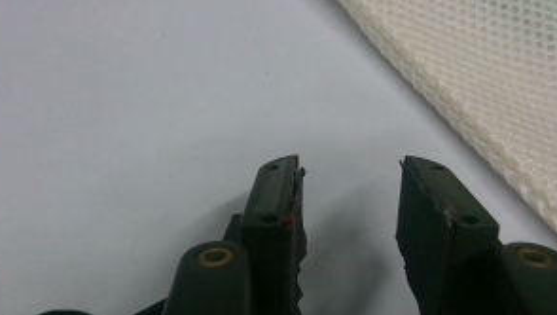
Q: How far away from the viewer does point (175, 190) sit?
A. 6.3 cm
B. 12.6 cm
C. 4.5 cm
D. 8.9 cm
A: B
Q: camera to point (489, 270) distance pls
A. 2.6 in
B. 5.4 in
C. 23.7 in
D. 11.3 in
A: A
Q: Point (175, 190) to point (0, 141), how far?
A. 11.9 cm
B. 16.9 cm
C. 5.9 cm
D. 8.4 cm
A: C
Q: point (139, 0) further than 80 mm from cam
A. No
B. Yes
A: B
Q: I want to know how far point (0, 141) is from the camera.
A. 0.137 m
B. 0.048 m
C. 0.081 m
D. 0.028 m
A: A
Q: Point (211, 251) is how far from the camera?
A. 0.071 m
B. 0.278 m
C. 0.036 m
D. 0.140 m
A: A
